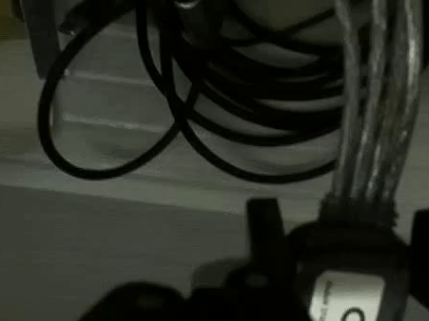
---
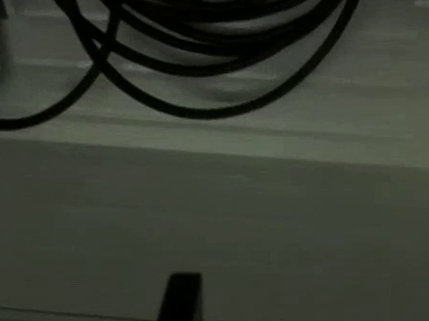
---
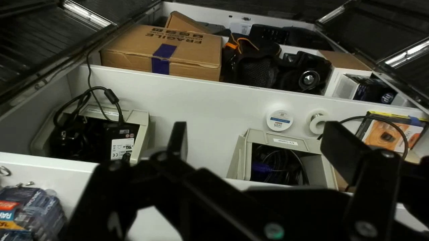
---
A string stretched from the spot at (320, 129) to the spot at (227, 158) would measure 0.259 m.
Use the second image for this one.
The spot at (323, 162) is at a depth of 0.424 m.
